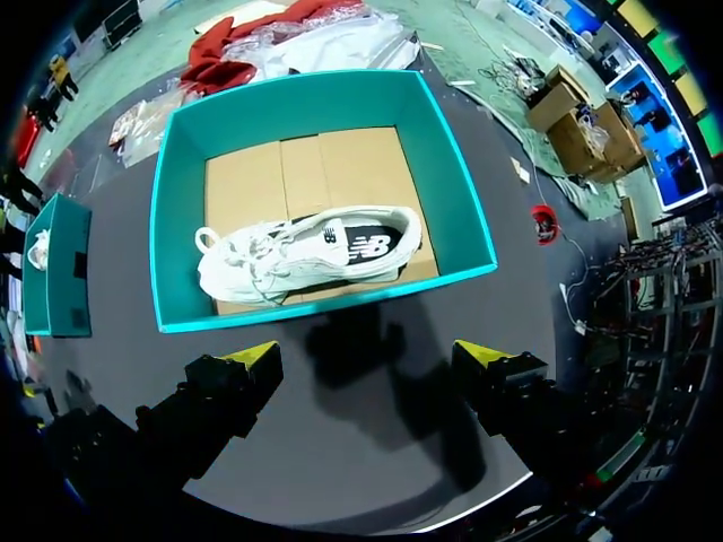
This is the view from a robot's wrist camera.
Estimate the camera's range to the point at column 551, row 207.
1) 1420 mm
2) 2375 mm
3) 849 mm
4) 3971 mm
1
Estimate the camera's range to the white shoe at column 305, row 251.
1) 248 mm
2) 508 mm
1
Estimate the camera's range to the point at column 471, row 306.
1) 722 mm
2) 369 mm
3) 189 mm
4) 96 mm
2
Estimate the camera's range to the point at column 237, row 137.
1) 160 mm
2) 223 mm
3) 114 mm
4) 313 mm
4
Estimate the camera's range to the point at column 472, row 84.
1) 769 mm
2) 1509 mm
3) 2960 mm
2
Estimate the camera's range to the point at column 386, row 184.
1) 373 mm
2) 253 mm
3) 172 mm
1
